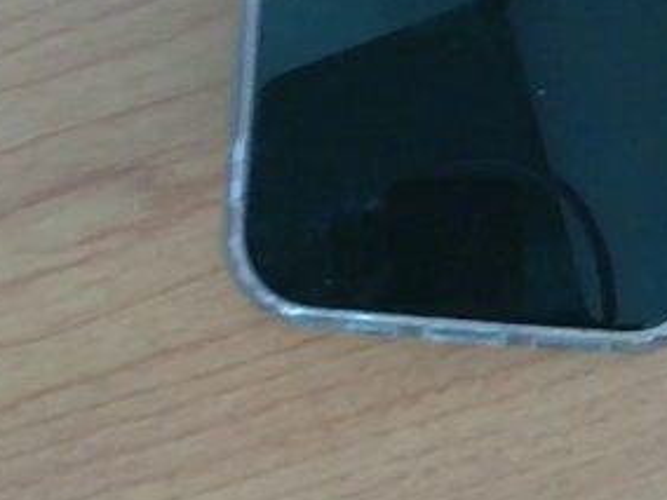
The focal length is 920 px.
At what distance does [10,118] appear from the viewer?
0.500 ft

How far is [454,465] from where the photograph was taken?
145 mm

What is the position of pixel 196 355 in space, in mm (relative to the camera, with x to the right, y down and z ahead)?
(-22, 17, 149)

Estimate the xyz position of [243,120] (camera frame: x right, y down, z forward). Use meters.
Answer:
(-0.013, -0.019, 0.140)

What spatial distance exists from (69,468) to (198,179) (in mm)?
51

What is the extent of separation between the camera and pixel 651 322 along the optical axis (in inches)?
5.27

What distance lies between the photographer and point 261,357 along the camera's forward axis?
0.148m

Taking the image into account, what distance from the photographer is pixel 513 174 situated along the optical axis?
13.7 centimetres

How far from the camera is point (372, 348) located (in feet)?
0.482

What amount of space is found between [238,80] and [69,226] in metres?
0.037

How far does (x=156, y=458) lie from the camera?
0.491ft

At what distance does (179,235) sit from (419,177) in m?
0.040

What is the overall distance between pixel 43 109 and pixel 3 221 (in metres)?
0.019

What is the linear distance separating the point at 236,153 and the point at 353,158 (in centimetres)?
1.8

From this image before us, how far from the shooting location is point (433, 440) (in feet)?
0.478

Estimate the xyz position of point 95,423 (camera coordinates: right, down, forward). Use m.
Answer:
(-0.038, 0.028, 0.151)

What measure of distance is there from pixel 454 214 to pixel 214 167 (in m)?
0.040

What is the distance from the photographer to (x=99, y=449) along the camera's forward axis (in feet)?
0.494
